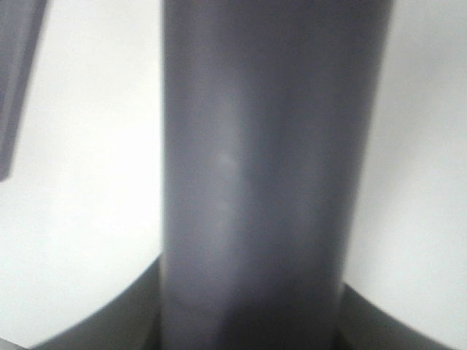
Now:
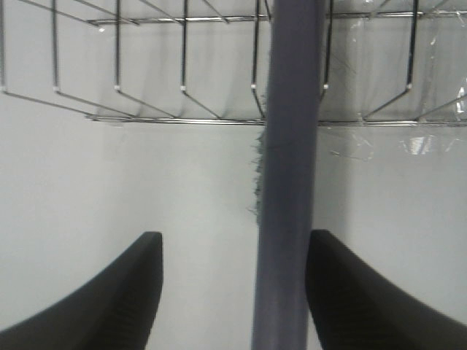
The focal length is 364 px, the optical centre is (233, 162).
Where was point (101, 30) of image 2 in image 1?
out of view
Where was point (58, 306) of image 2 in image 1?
on the gripper
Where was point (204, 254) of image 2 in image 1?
[385, 149]
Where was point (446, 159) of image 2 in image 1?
out of view
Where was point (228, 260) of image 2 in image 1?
[413, 165]
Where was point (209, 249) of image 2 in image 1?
[394, 145]
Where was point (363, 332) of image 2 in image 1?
on the gripper
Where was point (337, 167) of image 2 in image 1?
out of view
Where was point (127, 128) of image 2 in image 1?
out of view
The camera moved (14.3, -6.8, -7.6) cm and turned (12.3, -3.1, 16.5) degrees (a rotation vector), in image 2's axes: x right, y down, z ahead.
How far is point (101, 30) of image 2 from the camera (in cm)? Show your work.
Same point in image 1: out of view, so can't triangulate
Depth ≈ 32.1 cm
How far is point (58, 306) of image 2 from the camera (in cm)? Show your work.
Same point in image 1: it moves with the camera, so can't triangulate
Depth ≈ 7.3 cm
